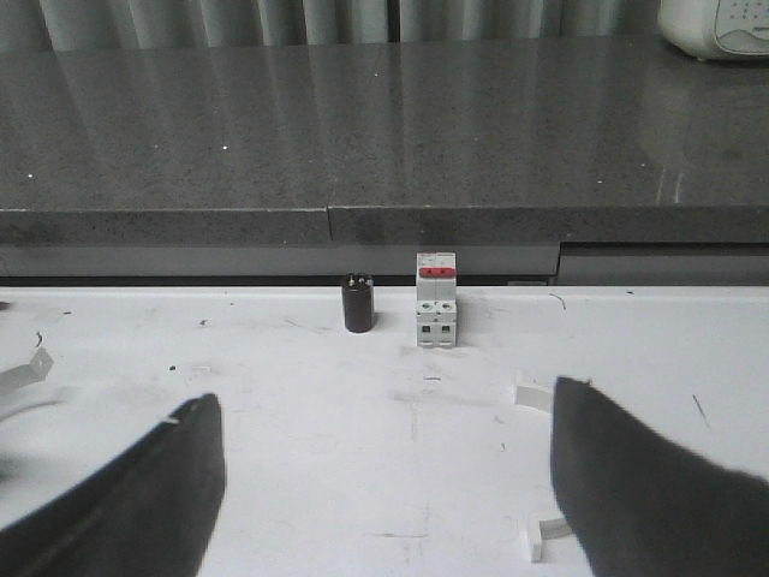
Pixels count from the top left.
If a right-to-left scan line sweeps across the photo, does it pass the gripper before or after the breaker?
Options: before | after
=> after
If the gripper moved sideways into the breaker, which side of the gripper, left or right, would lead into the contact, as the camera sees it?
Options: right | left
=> right
